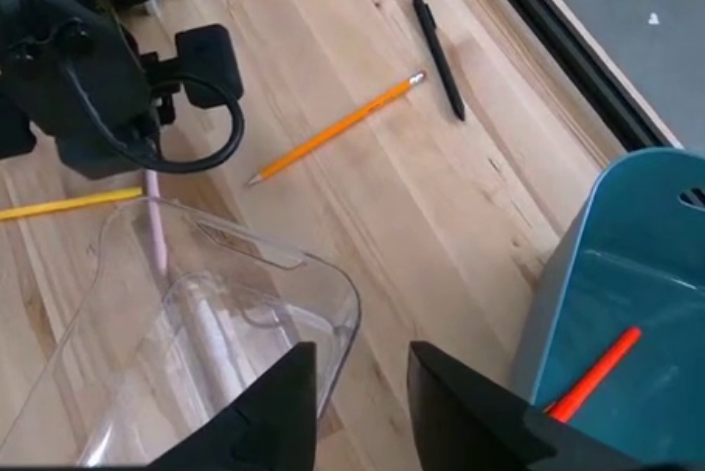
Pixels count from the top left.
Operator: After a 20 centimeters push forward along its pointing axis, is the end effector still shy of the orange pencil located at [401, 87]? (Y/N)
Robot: Y
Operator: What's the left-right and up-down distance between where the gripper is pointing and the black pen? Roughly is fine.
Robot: 10 centimeters right, 6 centimeters up
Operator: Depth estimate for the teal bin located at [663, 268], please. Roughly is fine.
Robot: 39 centimeters
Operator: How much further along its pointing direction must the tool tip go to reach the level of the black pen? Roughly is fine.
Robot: 40 centimeters
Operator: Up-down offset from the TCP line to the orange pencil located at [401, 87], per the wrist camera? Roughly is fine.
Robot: 6 centimeters up
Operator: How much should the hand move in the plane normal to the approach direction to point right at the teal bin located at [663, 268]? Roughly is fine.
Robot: 26 centimeters right, 8 centimeters down
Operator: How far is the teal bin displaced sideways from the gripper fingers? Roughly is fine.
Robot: 26 centimeters right
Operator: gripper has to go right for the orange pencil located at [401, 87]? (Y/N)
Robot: Y
